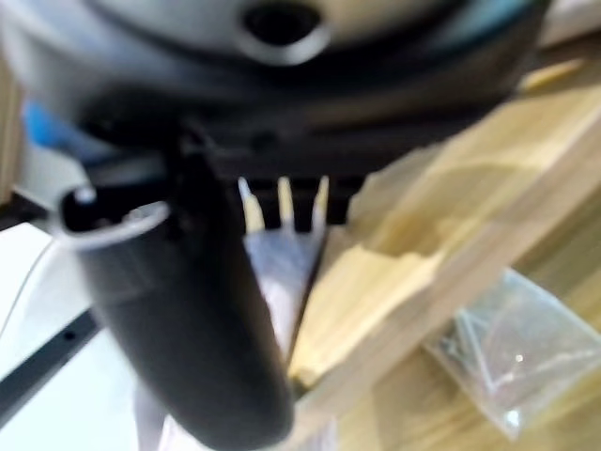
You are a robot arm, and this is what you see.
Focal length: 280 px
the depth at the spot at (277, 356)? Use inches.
3.1 inches
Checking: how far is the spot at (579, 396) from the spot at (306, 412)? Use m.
0.198 meters
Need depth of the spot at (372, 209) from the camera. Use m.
0.145 meters
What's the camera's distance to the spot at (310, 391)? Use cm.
9.7 centimeters
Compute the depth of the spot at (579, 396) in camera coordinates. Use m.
0.178 meters
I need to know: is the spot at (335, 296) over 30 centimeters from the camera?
no
